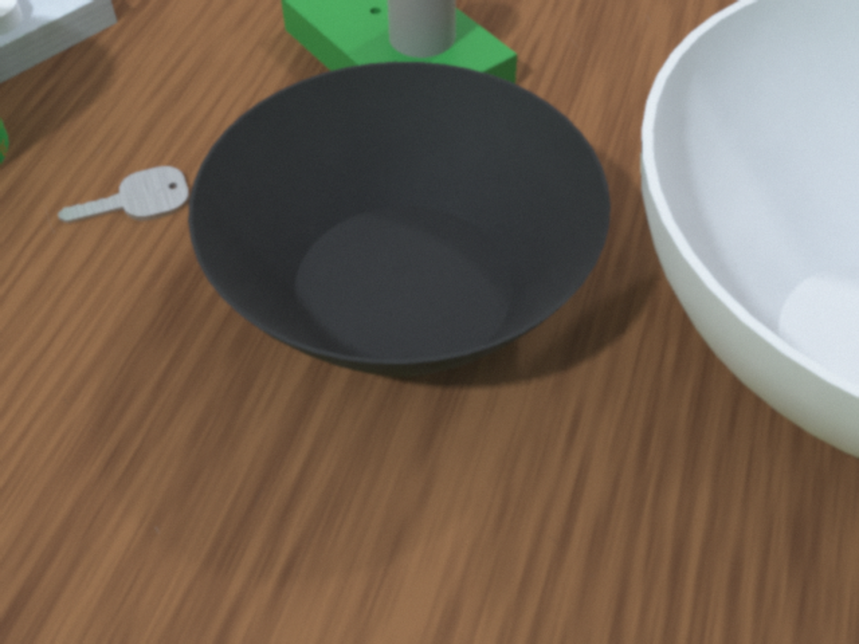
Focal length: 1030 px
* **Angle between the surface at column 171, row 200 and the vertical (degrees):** 89
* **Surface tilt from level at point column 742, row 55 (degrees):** 72
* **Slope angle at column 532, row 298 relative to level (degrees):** 56
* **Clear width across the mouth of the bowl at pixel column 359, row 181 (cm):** 14.6
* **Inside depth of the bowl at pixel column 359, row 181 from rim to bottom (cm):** 5.0
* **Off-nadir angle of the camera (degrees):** 38
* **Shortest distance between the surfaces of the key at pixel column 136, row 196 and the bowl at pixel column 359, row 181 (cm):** 5.4
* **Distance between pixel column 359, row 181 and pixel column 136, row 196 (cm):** 9.8
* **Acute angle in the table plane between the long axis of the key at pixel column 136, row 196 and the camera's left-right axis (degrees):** 20
